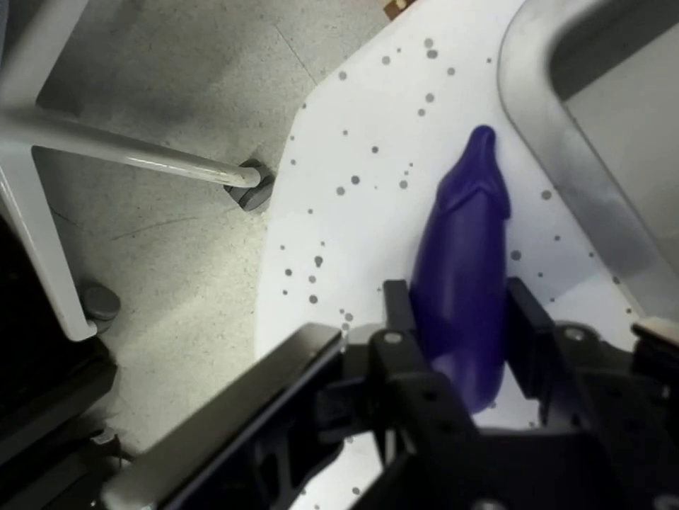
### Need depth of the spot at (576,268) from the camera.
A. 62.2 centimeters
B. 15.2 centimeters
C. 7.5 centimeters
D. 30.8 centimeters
B.

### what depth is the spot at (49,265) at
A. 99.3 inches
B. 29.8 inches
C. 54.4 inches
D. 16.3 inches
B.

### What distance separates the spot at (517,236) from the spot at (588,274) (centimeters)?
2.4 centimeters

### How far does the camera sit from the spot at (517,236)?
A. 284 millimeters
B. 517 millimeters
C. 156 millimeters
C.

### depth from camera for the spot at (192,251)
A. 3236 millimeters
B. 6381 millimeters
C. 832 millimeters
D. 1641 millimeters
C.

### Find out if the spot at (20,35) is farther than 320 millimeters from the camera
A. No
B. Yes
B.

